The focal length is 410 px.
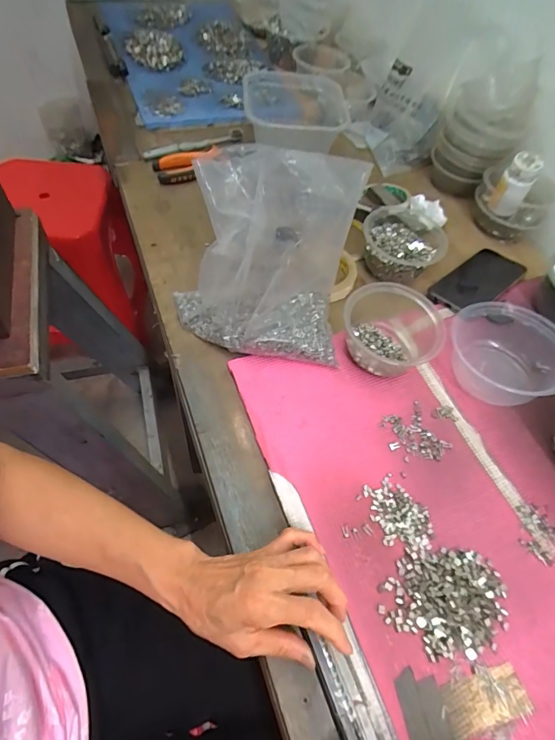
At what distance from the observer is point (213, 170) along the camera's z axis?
42.6 centimetres

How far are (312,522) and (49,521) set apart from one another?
236 millimetres

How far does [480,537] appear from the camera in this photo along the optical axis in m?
0.41

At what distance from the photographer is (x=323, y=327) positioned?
49.3 centimetres

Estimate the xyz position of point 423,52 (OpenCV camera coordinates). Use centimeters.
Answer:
(23.1, -50.3, 65.7)

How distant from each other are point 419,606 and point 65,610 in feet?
1.29

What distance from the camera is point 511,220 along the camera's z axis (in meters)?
0.65

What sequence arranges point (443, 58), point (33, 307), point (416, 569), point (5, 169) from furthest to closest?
point (5, 169) → point (443, 58) → point (33, 307) → point (416, 569)

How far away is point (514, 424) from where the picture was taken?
0.49 metres

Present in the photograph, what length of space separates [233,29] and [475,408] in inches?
36.56

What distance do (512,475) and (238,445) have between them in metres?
0.30

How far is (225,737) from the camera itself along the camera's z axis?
1.529 ft

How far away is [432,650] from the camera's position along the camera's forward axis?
1.166ft

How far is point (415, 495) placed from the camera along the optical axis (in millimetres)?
425

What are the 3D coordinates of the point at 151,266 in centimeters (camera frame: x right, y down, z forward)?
(-17.0, -14.1, 56.1)

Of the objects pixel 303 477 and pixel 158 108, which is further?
pixel 158 108

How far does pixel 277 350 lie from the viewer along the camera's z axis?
18.78 inches

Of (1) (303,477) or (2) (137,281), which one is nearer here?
(1) (303,477)

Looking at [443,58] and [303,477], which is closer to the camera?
[303,477]

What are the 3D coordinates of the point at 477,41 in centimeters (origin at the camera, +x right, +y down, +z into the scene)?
(31.5, -51.6, 65.1)

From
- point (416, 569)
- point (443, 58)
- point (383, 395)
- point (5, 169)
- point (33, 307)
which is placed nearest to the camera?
point (416, 569)

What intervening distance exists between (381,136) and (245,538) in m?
0.71

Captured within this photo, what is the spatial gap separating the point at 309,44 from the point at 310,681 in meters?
1.04
